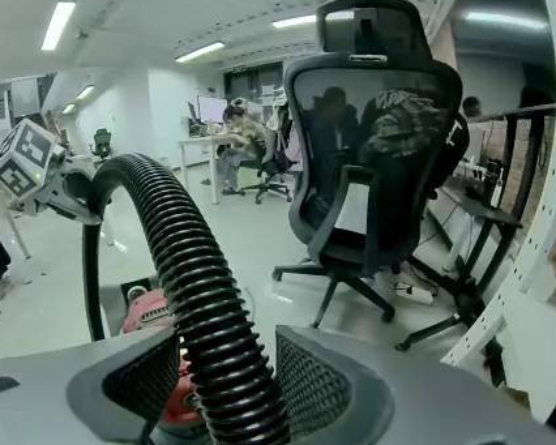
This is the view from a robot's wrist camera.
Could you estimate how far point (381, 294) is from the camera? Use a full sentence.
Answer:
Point (381, 294) has a depth from the camera of 110.3 cm.
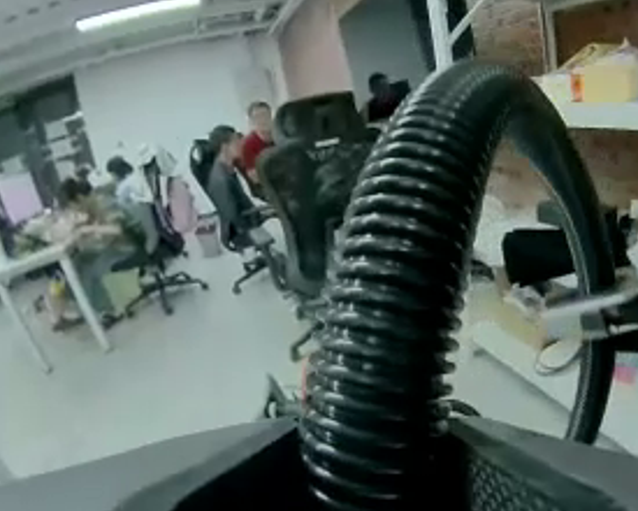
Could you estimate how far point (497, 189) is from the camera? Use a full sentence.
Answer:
Point (497, 189) has a depth from the camera of 182.0 cm.
